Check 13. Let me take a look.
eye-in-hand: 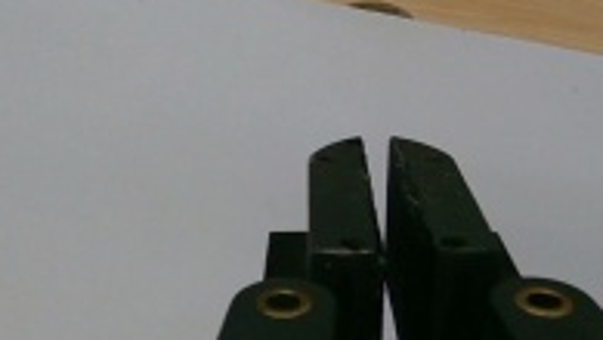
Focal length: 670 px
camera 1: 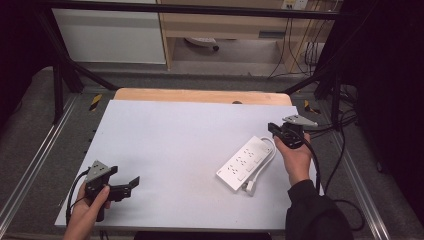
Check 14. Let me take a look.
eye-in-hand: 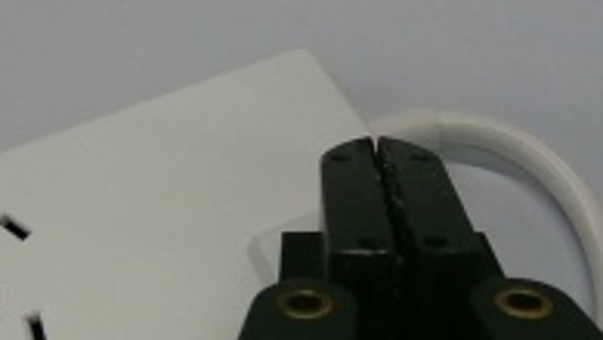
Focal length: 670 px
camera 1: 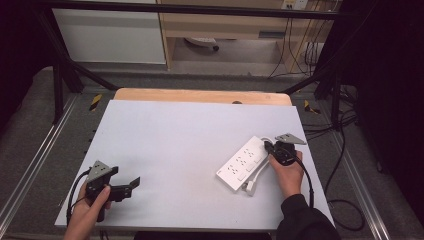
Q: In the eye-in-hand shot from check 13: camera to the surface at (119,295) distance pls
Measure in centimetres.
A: 23.0 cm
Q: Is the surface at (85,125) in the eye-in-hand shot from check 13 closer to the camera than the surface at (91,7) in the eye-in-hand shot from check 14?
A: no
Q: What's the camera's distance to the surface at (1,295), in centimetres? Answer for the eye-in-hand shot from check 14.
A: 11.5 cm
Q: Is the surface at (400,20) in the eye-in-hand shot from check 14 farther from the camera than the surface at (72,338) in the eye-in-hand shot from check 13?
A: no
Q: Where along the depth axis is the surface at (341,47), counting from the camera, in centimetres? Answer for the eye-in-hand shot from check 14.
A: 18.5 cm
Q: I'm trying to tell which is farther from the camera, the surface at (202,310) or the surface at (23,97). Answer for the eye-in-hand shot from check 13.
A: the surface at (23,97)
